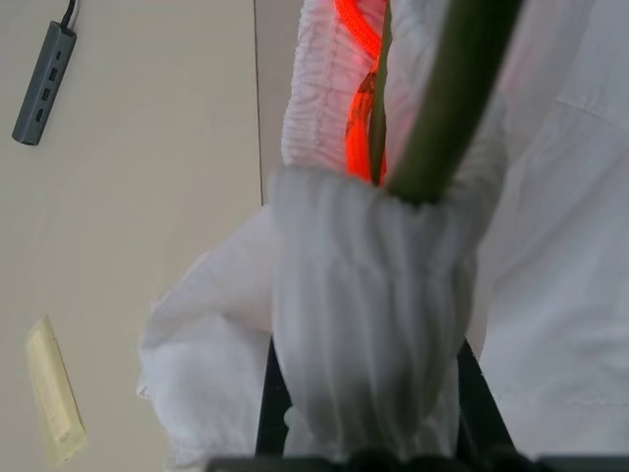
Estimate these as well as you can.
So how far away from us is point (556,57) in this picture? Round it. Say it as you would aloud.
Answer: Thirteen centimetres.
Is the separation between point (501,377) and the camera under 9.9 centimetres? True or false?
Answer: False.
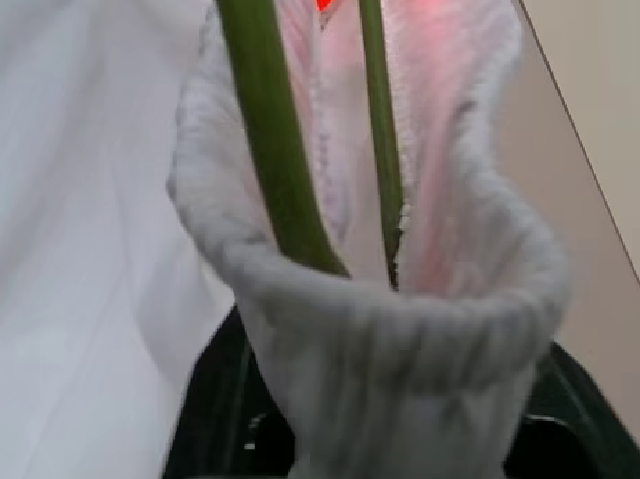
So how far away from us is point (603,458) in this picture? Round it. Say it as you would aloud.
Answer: Six centimetres.
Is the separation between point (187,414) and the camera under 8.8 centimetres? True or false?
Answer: True.
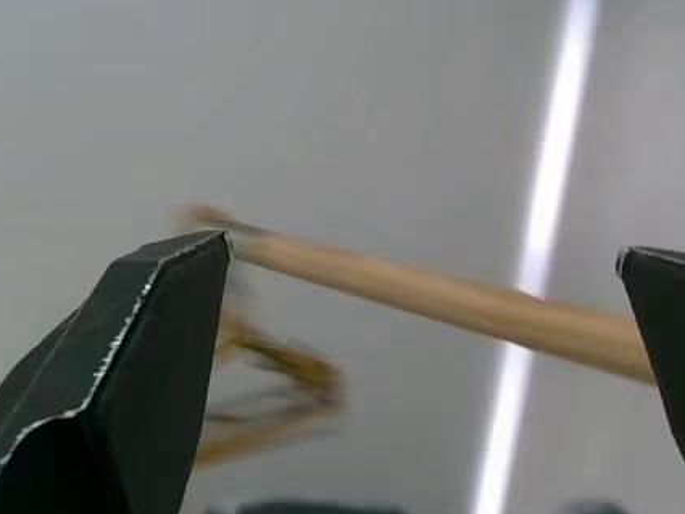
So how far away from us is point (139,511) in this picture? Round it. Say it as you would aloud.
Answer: Seven centimetres.
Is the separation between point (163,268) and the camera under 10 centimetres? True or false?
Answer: True.
